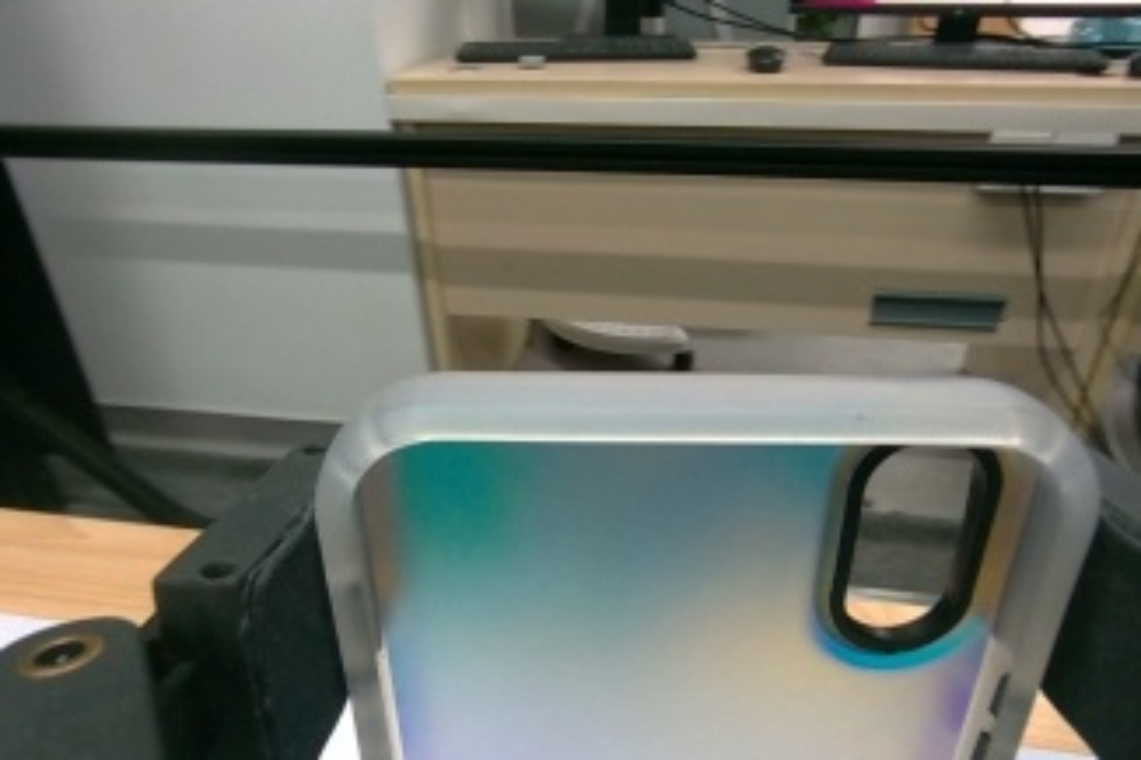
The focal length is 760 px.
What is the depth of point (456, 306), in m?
1.458
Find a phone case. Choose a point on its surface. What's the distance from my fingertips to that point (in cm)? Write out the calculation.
Where the fingertips would meet: at (674, 463), depth ≈ 11.2 cm
Phone case: at (628, 681), depth ≈ 7.9 cm
Forward = object depth - fingertip depth = 7.9 - 11.2 = -3.3 cm
Right of the fingertips ≈ -0.7 cm
Down from the fingertips ≈ 2.1 cm
Straight-line distance = sqrt(forward^2 + right^2 + down^2) = sqrt((-3.3)^2 + (-0.7)^2 + 2.1^2) = 4.0 cm
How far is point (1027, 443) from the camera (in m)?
0.068
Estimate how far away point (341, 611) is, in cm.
7.1
